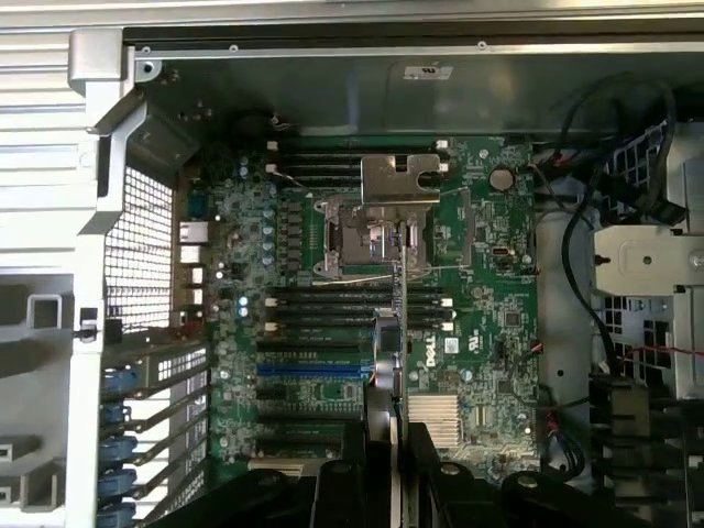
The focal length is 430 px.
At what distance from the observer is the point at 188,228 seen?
0.360 m

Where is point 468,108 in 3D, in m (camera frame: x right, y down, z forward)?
(0.091, -0.125, 0.334)

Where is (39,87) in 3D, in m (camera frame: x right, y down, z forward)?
(-0.310, -0.181, 0.425)

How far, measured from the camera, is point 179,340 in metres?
0.336

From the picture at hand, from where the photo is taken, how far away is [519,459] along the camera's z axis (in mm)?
366

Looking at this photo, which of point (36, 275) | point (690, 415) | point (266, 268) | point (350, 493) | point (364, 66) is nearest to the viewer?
point (350, 493)

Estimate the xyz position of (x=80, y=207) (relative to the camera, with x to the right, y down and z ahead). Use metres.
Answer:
(-0.263, -0.060, 0.418)

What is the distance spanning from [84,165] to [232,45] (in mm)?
264

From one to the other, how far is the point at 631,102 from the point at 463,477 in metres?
0.325

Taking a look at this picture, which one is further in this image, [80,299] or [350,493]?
[80,299]

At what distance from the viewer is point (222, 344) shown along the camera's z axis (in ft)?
1.254

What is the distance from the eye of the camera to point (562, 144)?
1.158ft

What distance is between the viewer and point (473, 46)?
24.3 centimetres

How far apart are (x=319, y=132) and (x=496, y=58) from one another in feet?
0.571

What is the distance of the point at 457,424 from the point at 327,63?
29.6cm

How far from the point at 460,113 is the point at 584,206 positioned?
0.122 meters

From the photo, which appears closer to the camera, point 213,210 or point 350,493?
point 350,493

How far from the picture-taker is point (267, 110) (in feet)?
1.121

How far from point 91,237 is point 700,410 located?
1.300 ft

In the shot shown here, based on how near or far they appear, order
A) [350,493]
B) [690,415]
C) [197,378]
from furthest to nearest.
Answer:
[197,378] → [690,415] → [350,493]

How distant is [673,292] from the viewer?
294 millimetres

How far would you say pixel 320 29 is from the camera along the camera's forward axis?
0.799 ft

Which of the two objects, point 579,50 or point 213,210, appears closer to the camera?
point 579,50
